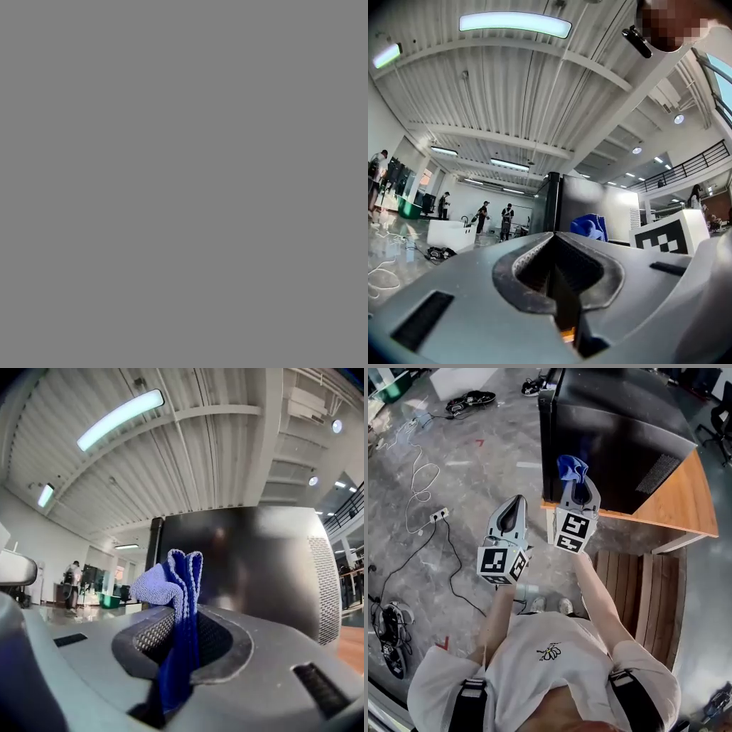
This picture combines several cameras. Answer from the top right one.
What's farther from the viewpoint: pixel x=566, y=132 or the fridge at x=576, y=206?
Pixel x=566, y=132.

What's farther from the viewpoint: pixel x=559, y=143 or pixel x=494, y=219?
Pixel x=494, y=219.

What's farther from the viewpoint: pixel x=545, y=212 or pixel x=482, y=164?
Pixel x=482, y=164.

What's farther from the viewpoint: pixel x=461, y=188 or pixel x=570, y=131?
Pixel x=461, y=188.

